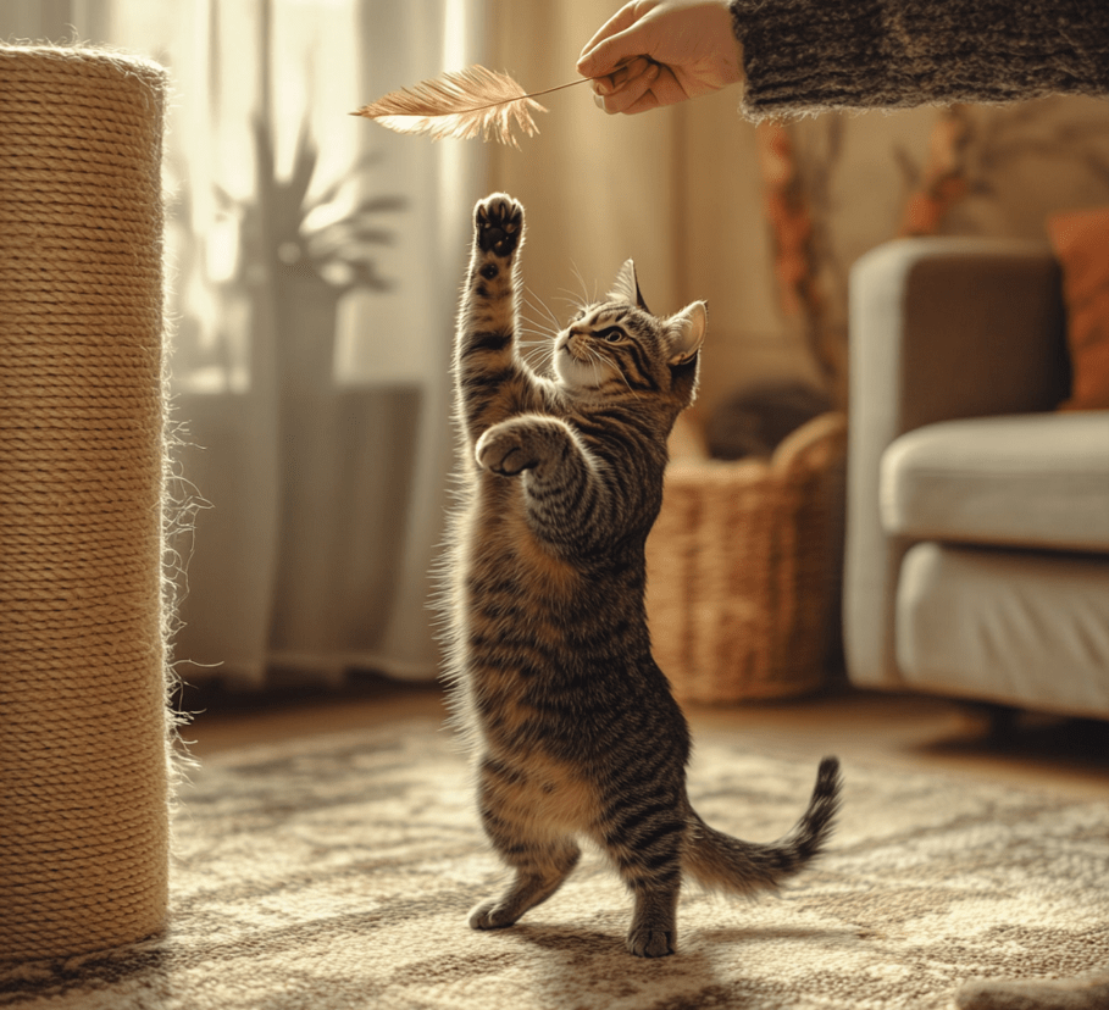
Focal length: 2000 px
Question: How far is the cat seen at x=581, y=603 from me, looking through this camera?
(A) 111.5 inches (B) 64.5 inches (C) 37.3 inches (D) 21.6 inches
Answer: (B) 64.5 inches

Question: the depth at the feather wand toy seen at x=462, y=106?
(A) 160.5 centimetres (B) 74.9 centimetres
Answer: (A) 160.5 centimetres

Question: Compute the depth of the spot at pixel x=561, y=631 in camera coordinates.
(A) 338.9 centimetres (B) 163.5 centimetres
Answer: (B) 163.5 centimetres

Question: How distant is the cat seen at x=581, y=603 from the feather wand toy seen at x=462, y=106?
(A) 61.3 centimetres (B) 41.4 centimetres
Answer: (B) 41.4 centimetres

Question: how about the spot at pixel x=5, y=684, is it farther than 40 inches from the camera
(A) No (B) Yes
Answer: (B) Yes

